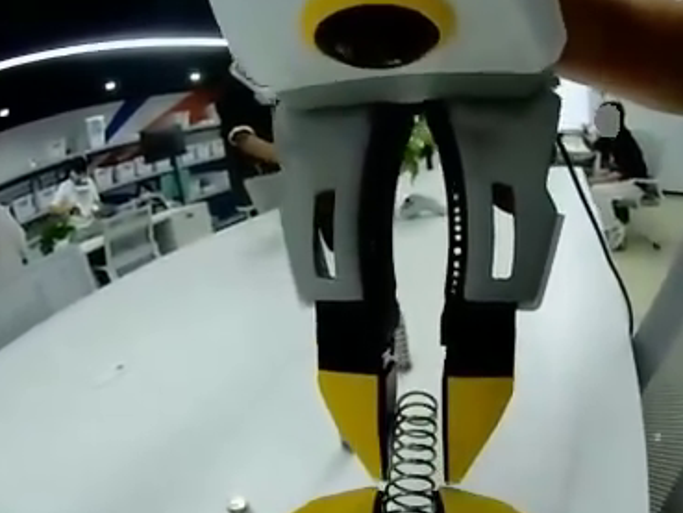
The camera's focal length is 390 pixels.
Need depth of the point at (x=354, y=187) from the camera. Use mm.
I'd estimate 115 millimeters.
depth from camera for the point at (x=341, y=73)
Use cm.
The depth is 8.4 centimeters.
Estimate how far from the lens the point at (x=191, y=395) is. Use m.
Roughly 0.375 meters from the viewpoint.
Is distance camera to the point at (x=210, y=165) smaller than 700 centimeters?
yep
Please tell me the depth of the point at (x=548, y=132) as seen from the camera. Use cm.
Depth: 9.5 centimeters.
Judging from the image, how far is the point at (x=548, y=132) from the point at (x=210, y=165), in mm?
They're about 5044 millimeters apart.
